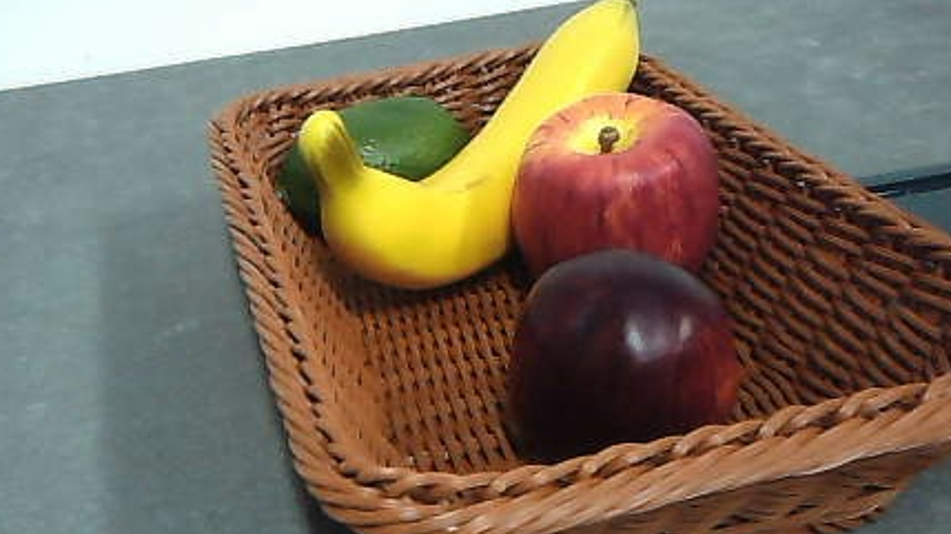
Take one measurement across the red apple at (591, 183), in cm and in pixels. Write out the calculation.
True size ≈ 6.6 cm
Edges: (516, 186), (717, 180)
Apparent size = √((717 − 516)² + (186 − 180)²) = 201 px
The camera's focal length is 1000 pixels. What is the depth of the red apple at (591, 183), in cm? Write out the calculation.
Distance from the camera = focal length × true size ÷ apparent size = 1000 × 6.6 ÷ 201 = 32.8 cm
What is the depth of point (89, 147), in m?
0.590
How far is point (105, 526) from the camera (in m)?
0.311
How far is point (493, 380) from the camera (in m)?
0.342
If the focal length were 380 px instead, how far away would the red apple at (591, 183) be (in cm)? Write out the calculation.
Distance from the camera = focal length × true size ÷ apparent size = 380 × 6.6 ÷ 201 = 12.5 cm
